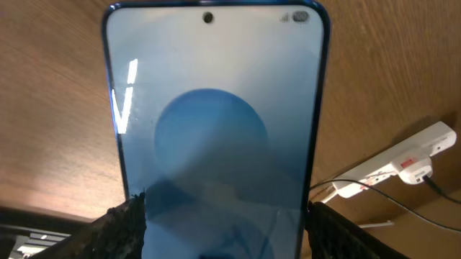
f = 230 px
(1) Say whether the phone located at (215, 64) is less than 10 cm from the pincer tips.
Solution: yes
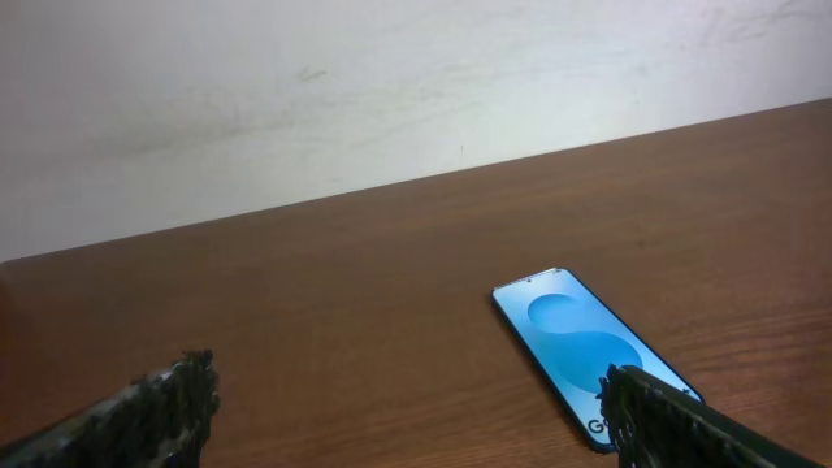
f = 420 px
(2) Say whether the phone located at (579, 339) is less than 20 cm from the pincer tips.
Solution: no
